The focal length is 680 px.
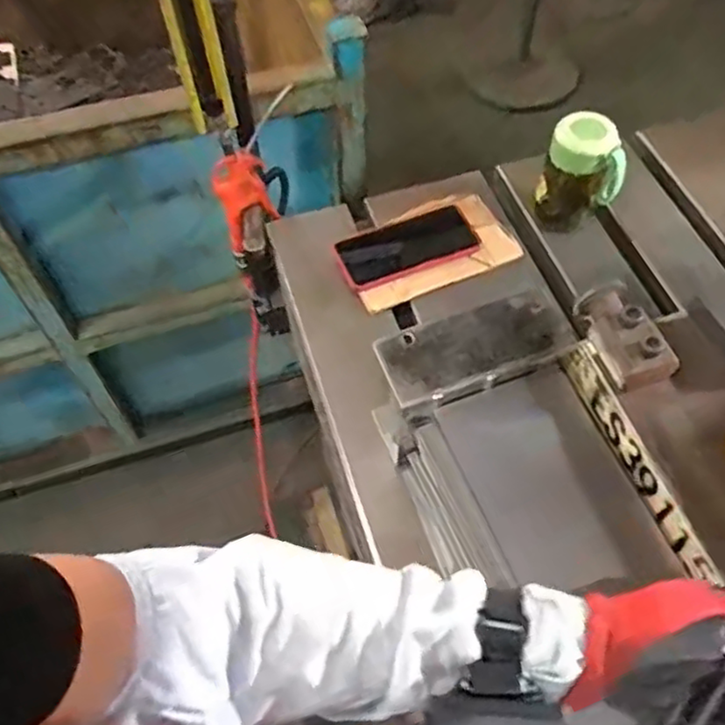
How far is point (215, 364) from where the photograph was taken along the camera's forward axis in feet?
5.02

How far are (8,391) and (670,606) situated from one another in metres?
1.42

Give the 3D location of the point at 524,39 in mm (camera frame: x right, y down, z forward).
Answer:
(603, -1199, 2602)

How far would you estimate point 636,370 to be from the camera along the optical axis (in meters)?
0.54

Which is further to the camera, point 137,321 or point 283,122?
point 137,321

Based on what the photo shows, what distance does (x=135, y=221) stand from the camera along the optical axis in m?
1.16

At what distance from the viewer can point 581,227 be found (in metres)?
0.83

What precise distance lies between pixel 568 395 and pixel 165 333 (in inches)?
37.90

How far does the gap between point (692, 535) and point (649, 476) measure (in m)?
0.05

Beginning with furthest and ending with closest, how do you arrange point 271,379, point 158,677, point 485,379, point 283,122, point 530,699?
point 271,379, point 283,122, point 485,379, point 530,699, point 158,677

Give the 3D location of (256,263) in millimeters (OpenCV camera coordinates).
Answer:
(-131, -121, 834)

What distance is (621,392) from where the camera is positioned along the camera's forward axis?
0.56m

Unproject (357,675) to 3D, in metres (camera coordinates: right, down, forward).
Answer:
(-0.003, 0.169, 0.356)

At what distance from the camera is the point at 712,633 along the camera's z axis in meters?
0.34

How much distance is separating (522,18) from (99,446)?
2167 mm

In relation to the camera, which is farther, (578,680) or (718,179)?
(718,179)

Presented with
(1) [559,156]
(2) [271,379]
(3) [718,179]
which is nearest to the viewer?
(1) [559,156]

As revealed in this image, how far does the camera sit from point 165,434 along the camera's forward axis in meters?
1.66

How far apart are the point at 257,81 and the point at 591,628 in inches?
34.33

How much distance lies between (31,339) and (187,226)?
1.229 ft

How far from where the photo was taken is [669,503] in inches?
20.37

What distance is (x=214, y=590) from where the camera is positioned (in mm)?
343

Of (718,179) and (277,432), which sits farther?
(277,432)
